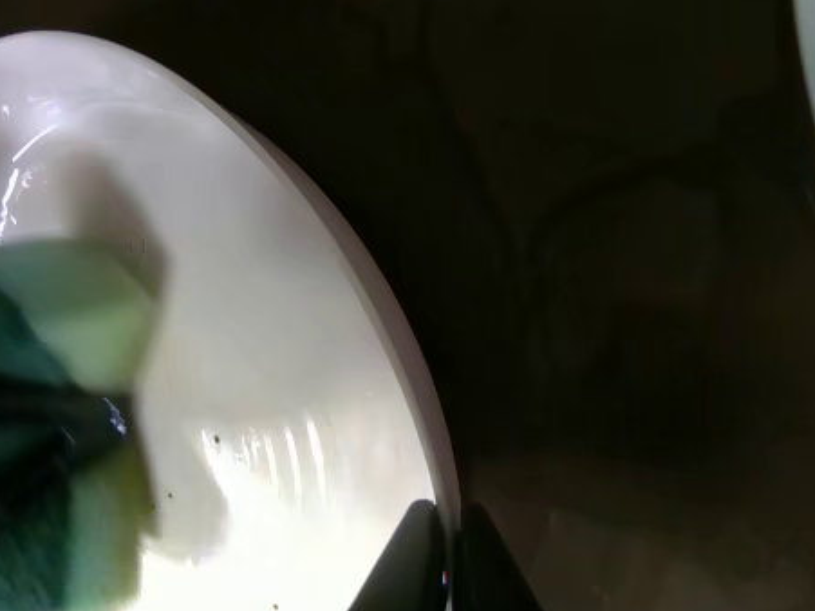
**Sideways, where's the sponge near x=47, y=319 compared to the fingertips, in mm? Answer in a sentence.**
Lining my fingers up with the sponge near x=47, y=319 takes a sideways move of 86mm to the left.

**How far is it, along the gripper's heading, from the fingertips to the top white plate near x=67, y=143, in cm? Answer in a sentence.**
The approach-axis offset between the TCP and the top white plate near x=67, y=143 is 7.4cm.

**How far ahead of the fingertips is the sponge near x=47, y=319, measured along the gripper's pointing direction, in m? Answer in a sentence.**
Ignoring sideways offset, the sponge near x=47, y=319 is ahead of the fingertips along the approach axis by 0.041m.

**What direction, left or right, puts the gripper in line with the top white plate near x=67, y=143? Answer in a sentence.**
From the hand's current position, the top white plate near x=67, y=143 is to the left.

